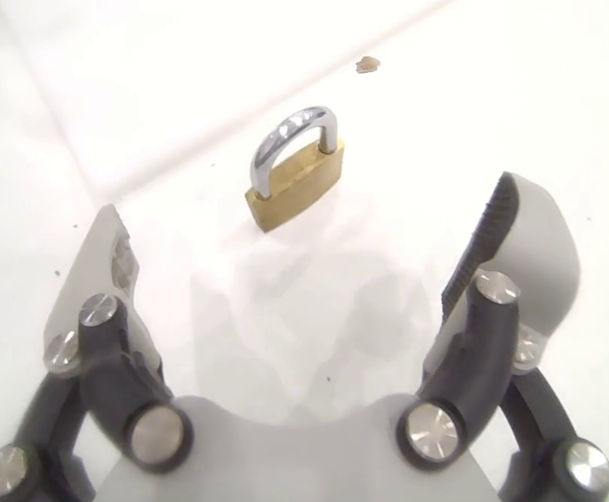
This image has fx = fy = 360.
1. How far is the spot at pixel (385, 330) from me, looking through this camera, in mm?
156 mm.
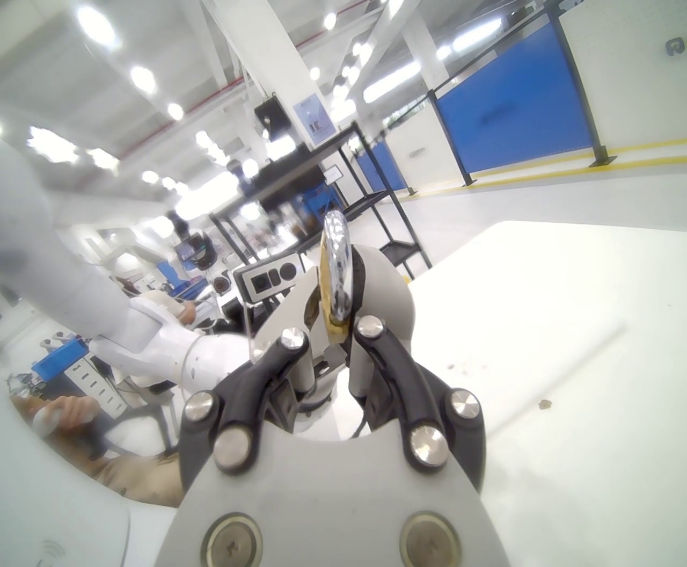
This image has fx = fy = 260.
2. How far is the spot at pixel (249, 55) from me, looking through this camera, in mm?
3443 mm.
